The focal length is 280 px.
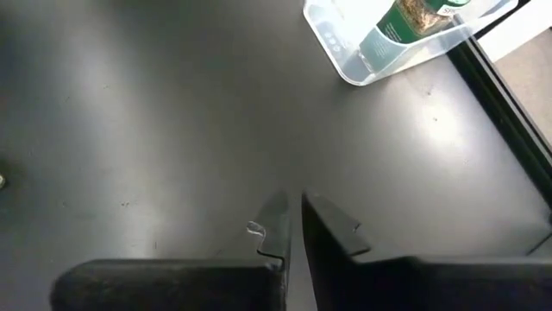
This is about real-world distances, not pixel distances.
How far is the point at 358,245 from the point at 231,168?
0.201 metres

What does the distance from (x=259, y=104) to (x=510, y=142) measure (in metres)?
0.316

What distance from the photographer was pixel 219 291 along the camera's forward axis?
3.5 cm

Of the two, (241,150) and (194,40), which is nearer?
(241,150)

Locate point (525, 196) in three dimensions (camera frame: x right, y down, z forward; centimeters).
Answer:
(29.3, 4.9, 32.4)

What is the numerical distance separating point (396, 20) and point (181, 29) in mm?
212

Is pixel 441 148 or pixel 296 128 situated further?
pixel 441 148

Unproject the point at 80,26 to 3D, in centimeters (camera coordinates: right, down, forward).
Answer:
(-18.4, -12.1, 26.4)

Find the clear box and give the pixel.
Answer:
[405,27]

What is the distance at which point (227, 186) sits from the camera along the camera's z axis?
25.0 centimetres

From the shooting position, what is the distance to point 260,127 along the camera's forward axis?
0.898 ft

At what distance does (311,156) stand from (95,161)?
0.191 m

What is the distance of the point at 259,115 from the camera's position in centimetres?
27.7

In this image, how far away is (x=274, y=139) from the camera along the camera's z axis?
273 millimetres

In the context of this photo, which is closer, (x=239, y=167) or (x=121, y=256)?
(x=121, y=256)

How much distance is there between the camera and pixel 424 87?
33.9 cm

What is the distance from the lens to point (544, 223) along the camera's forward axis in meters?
0.318

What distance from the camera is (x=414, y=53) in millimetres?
275
